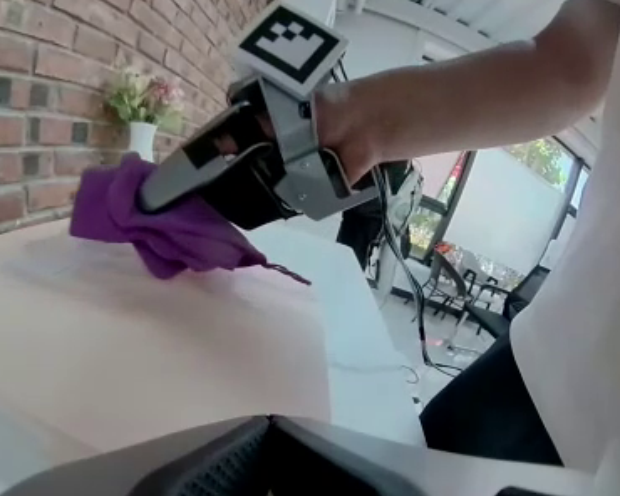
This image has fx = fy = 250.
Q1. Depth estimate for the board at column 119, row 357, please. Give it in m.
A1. ~0.164 m

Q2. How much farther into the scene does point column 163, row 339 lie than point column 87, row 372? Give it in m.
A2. ~0.068 m

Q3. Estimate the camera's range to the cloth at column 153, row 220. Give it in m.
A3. ~0.172 m

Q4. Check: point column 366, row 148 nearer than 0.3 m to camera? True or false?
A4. true

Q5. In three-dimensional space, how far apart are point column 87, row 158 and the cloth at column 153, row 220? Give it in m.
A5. ~0.455 m

